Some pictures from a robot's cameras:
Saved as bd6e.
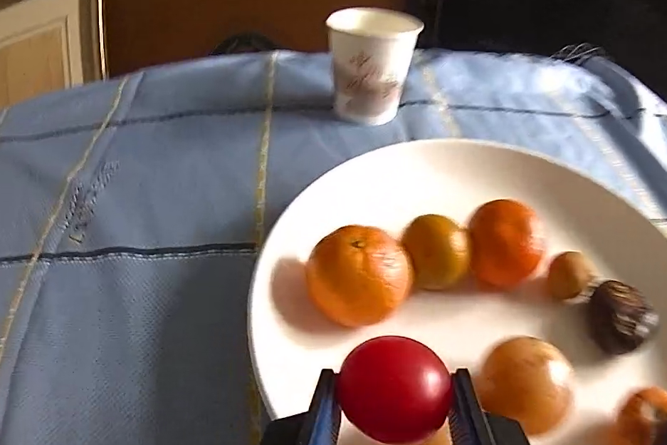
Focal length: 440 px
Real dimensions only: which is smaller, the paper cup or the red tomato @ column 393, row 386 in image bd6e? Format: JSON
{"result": "red tomato"}
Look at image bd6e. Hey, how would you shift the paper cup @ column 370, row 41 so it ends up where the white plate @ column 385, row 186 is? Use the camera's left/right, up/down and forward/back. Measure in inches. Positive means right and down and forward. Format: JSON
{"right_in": 0.5, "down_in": 4.7, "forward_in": -1.3}
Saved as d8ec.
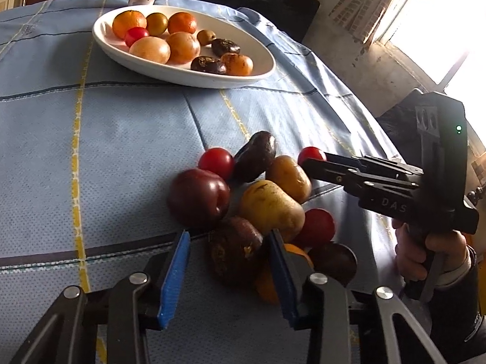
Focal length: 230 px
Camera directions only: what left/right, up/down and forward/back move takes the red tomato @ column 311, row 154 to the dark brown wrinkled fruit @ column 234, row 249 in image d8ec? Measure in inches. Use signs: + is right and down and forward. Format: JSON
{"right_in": -3.0, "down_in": 2.5, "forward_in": -3.6}
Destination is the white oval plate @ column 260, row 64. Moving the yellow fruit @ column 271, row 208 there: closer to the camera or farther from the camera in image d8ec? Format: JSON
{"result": "farther"}
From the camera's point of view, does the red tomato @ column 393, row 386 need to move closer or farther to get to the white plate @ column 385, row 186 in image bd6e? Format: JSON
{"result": "farther"}
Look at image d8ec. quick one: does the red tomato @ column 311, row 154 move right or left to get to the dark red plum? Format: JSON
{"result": "left"}
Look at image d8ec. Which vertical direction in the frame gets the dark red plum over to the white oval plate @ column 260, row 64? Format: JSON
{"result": "up"}
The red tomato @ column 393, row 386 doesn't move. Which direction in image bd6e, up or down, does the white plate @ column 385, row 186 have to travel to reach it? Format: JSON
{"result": "down"}
